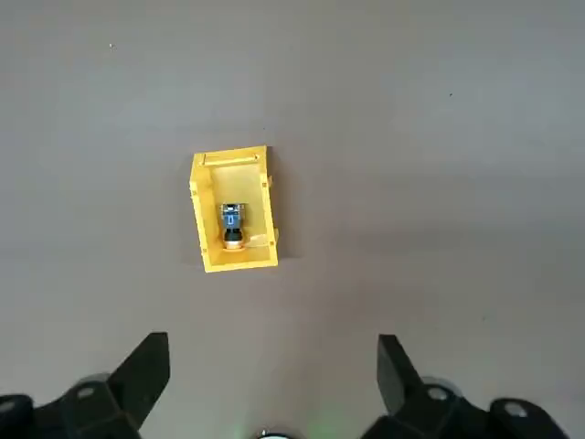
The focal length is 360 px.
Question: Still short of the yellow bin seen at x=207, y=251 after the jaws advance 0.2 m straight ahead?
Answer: Yes

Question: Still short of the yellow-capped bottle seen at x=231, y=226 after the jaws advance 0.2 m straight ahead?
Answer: Yes

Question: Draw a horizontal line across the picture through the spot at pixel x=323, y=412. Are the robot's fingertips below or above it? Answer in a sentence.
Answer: The robot's fingertips appear above the spot at pixel x=323, y=412 in the picture.

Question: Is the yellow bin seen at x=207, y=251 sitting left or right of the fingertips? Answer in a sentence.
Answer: Aligning the TCP with the yellow bin seen at x=207, y=251 requires a shift to the left.

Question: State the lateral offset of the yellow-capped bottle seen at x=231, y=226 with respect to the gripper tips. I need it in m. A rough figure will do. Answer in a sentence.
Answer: The lateral offset of the yellow-capped bottle seen at x=231, y=226 from the gripper fingertips is 0.10 m to the left.

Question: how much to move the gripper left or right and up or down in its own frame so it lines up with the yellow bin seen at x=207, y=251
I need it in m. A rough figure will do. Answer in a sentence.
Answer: Aligning the claw with the yellow bin seen at x=207, y=251 in the tool frame takes 0.13 m to the left and 0.04 m down.

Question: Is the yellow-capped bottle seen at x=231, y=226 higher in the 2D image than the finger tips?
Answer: Yes.

